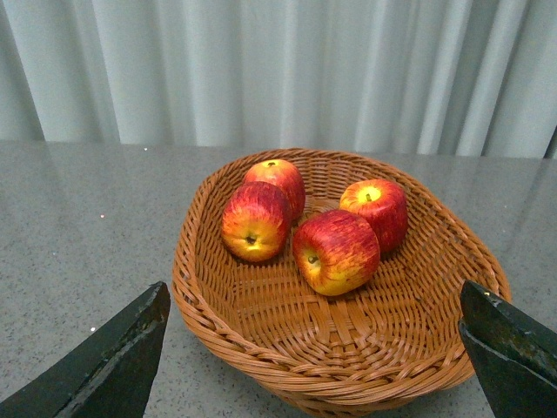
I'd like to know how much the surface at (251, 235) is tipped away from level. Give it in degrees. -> about 88 degrees
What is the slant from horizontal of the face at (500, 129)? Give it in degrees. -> about 88 degrees
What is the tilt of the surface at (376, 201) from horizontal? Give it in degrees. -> about 20 degrees
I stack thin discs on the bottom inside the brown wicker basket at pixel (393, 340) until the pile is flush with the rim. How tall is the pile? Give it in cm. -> about 5.6cm
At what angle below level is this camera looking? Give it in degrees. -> about 29 degrees
